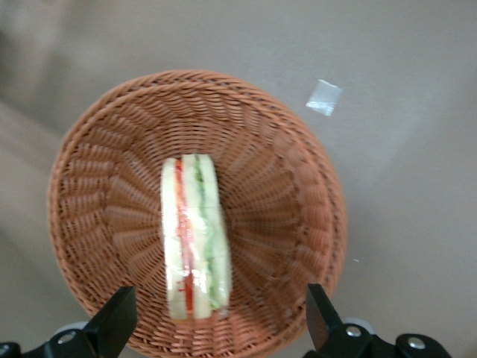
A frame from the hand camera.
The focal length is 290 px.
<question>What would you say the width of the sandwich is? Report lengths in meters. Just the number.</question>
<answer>0.054</answer>
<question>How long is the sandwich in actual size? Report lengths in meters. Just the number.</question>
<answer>0.150</answer>
